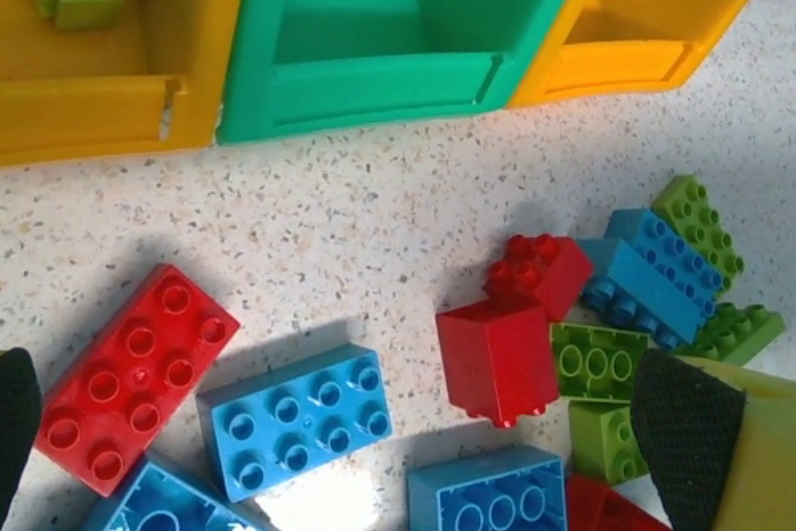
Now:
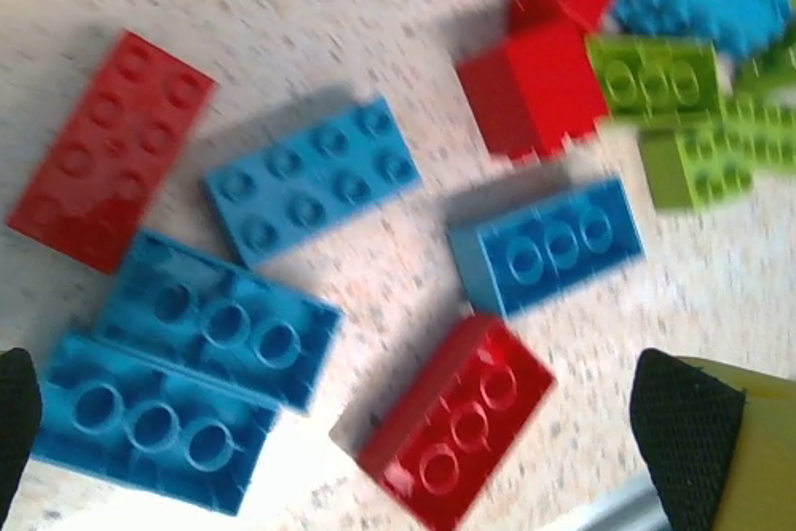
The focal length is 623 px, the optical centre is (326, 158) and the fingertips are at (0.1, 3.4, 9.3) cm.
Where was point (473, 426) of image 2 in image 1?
out of view
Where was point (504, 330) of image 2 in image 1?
out of view
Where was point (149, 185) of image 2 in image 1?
[162, 414]
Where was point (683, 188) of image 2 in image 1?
[605, 463]
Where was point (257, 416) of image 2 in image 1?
out of view
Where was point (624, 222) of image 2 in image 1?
[556, 499]
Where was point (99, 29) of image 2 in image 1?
[141, 244]
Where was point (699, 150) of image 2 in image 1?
[623, 432]
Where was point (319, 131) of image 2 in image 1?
[318, 381]
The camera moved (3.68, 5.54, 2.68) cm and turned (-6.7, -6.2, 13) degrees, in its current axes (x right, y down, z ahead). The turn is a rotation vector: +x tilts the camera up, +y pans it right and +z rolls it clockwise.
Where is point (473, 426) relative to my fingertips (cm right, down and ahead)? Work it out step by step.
Match in image 1: out of view, so can't triangulate
Estimated depth ≈ 19.8 cm
Right of the camera = (x − centre x) × depth / focal length = (473 − 326) × 19.8 / 623 = 4.7 cm
Down from the camera = (y − centre y) × depth / focal length = (426 − 158) × 19.8 / 623 = 8.5 cm
From the fingertips = (right, down, depth) − fingertips = (4.7, 8.5, 19.8) − (0.1, 3.4, 9.3) = (4.6, 5.1, 10.5) cm
Between the fingers? no
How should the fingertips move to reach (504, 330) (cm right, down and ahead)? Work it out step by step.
Match in image 1: out of view, so can't triangulate
Estimated depth ≈ 20.1 cm
Right of the camera = (x − centre x) × depth / focal length = (504 − 326) × 20.1 / 623 = 5.7 cm
Down from the camera = (y − centre y) × depth / focal length = (330 − 158) × 20.1 / 623 = 5.5 cm
From the fingertips = (right, down, depth) − fingertips = (5.7, 5.5, 20.1) − (0.1, 3.4, 9.3) = (5.6, 2.1, 10.8) cm
Between the fingers? no
